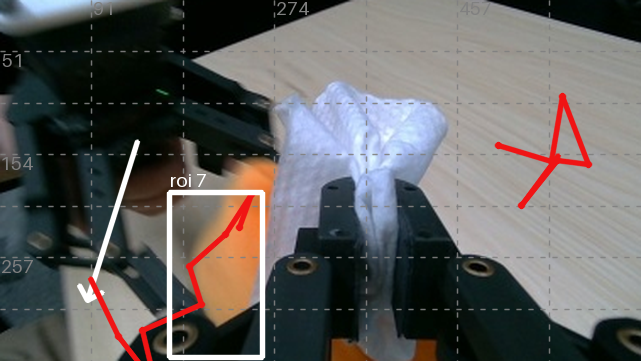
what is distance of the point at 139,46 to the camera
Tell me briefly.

15.7 centimetres, roughly.

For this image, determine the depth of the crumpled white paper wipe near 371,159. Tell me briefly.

Roughly 10.5 centimetres.

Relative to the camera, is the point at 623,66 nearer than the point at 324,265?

No

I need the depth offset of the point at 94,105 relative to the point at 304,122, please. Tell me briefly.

By about 3.9 centimetres.

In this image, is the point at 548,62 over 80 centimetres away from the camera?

No

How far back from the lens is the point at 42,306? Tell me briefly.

107.1 centimetres.

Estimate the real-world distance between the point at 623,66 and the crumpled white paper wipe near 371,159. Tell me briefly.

Around 41.8 centimetres, point to point.

